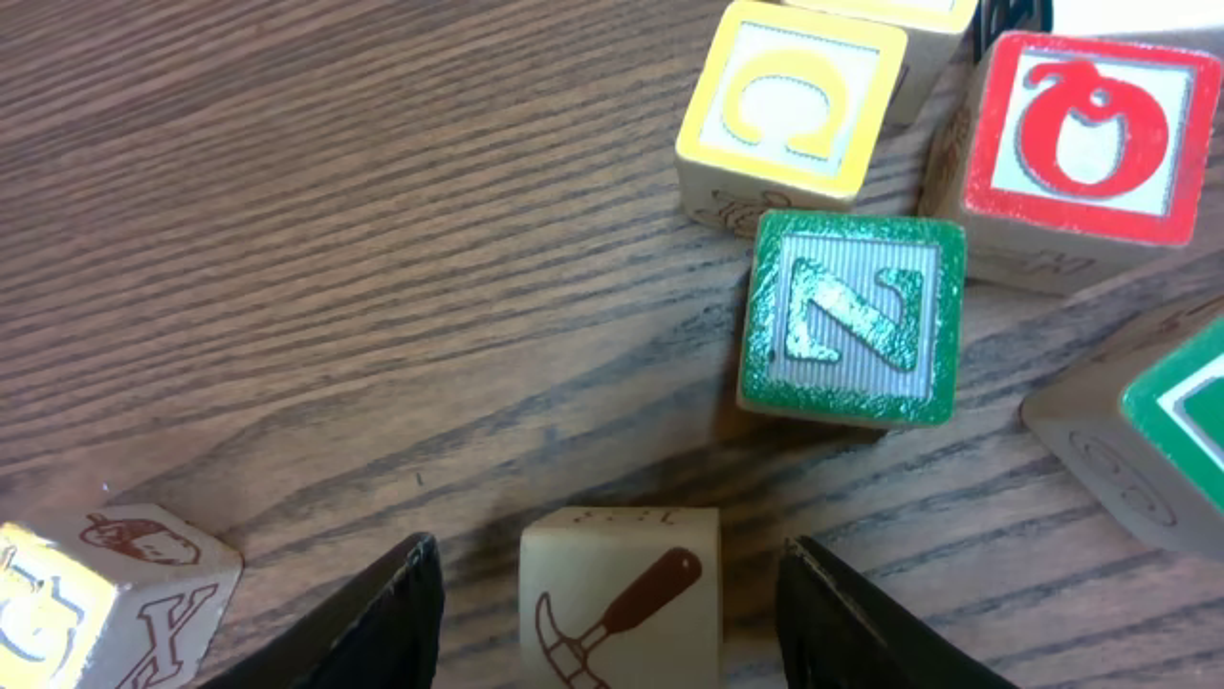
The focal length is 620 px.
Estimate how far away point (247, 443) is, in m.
0.142
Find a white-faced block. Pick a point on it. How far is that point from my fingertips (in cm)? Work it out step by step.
Where the fingertips would meet: at (604, 569), depth ≈ 9.5 cm
White-faced block: at (618, 563), depth ≈ 9.2 cm
Ahead = object depth − fingertip depth = 9.2 − 9.5 = -0.3 cm
Right of the fingertips ≈ 0.2 cm
Down from the fingertips ≈ -0.2 cm
Total distance = √(ahead² + right² + down²) = √((-0.3)² + 0.2² + (-0.2)²) = 0.4 cm
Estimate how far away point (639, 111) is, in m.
0.136
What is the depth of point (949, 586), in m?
0.110
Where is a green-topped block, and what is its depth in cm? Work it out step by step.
Position in the image: (852, 332)
Edges: (749, 310), (959, 327)
Apparent span = √((959 − 749)² + (327 − 310)²) = 211 px
Real span ≈ 2.9 cm
Distance from the camera = focal length × real span ÷ apparent span = 620 × 2.9 ÷ 211 = 8.5 cm
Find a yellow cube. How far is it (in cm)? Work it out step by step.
Position in the image: (779, 131)
Edges: (695, 90), (873, 149)
Apparent span = √((873 − 695)² + (149 − 90)²) = 188 px
Real span ≈ 3.0 cm
Distance from the camera = focal length × real span ÷ apparent span = 620 × 3.0 ÷ 188 = 9.9 cm
